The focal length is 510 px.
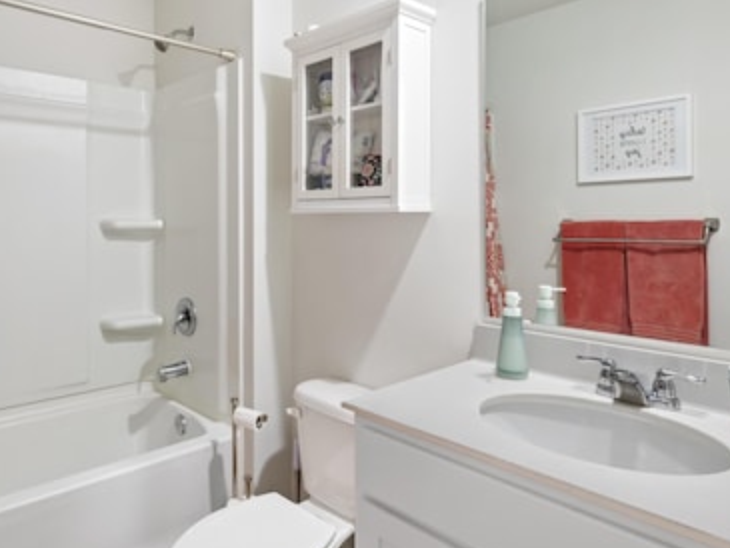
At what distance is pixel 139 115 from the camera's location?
219cm

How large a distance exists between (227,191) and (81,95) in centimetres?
81

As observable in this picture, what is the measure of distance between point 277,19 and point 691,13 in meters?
1.33

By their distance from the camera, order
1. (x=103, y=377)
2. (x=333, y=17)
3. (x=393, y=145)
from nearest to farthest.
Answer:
(x=393, y=145), (x=333, y=17), (x=103, y=377)

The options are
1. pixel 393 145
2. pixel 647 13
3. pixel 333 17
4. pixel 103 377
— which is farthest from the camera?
pixel 103 377

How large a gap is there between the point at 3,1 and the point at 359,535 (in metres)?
1.70

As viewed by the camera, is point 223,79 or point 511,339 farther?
point 223,79

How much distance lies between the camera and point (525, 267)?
1475mm

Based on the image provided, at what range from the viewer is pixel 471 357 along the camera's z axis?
5.15 ft

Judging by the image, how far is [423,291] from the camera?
167 centimetres

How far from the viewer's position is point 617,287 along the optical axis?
4.39ft

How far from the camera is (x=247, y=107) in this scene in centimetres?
190

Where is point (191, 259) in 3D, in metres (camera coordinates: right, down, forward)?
(-0.77, -0.07, 2.13)

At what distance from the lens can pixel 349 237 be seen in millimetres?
1857

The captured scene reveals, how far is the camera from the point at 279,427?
2.05 metres

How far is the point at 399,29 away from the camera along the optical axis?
1448 millimetres

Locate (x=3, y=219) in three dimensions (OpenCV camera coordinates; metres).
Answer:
(-1.45, -0.22, 1.82)

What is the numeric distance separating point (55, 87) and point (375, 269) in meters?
1.53

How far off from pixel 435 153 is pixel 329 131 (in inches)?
13.8

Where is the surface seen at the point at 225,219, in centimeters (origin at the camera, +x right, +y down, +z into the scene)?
(-57, -22, 198)

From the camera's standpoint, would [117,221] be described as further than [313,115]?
Yes

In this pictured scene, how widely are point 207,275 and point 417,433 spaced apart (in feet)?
4.16

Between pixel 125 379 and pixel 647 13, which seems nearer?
pixel 647 13
